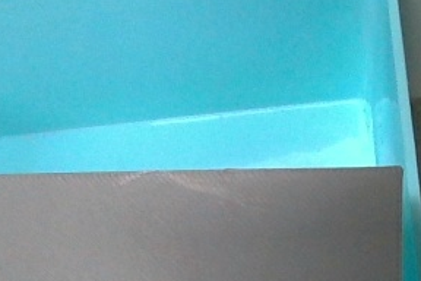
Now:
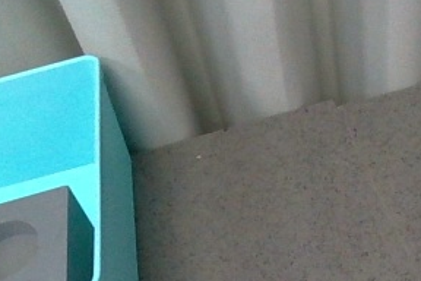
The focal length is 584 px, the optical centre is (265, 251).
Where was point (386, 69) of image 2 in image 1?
out of view
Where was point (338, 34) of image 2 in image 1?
out of view
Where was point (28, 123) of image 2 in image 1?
[241, 39]
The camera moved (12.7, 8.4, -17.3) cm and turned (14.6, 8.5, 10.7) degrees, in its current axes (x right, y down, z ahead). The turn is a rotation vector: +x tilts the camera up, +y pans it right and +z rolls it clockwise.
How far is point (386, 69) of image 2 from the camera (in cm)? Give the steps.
Same point in image 1: out of view, so can't triangulate
Depth by eye ≈ 52.0 cm
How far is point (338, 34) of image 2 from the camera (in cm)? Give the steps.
Same point in image 1: out of view, so can't triangulate
Depth by eye ≈ 51.4 cm
